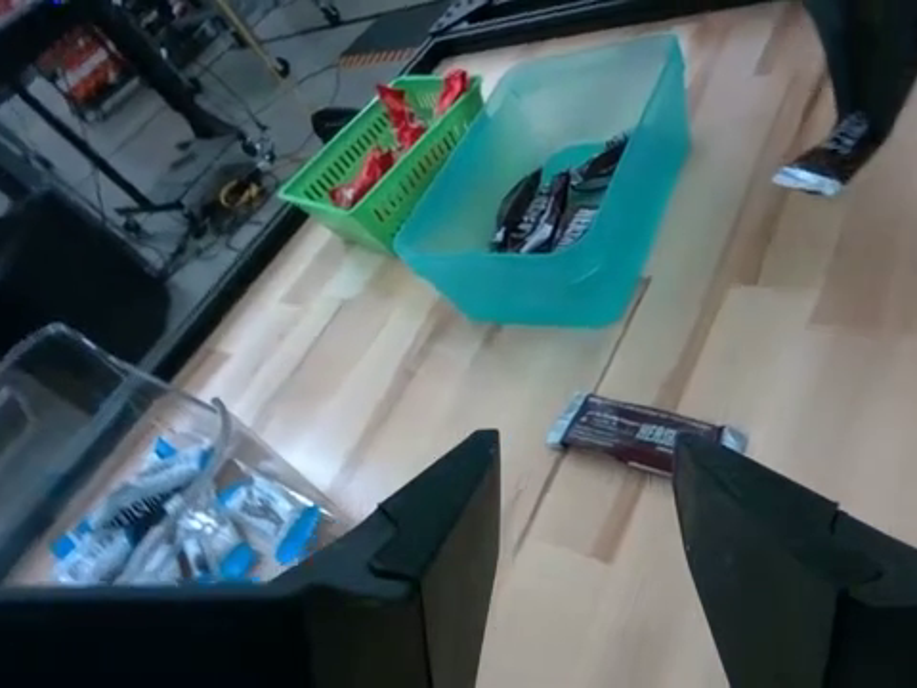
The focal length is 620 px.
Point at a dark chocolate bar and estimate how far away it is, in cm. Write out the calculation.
Position in the image: (627, 430)
Edge pixels: (640, 467), (654, 409)
Apparent span = √((654 − 640)² + (467 − 409)²) = 60 px
Actual span ≈ 2.8 cm
Distance from the camera = focal length × actual span ÷ apparent span = 620 × 2.8 ÷ 60 = 28.9 cm
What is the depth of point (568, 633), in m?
0.24
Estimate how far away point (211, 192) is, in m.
3.05
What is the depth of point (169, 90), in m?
3.17
